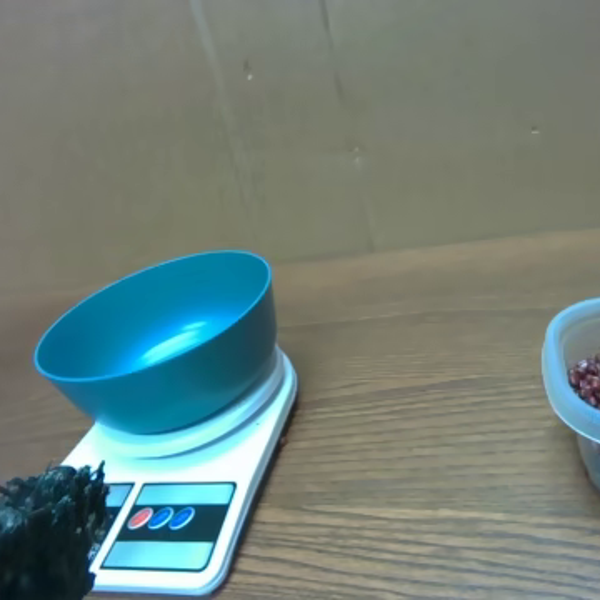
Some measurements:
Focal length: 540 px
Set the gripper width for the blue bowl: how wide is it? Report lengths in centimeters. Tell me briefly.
13.6 centimetres, roughly.
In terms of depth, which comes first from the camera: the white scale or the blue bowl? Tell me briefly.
The closer one is the white scale.
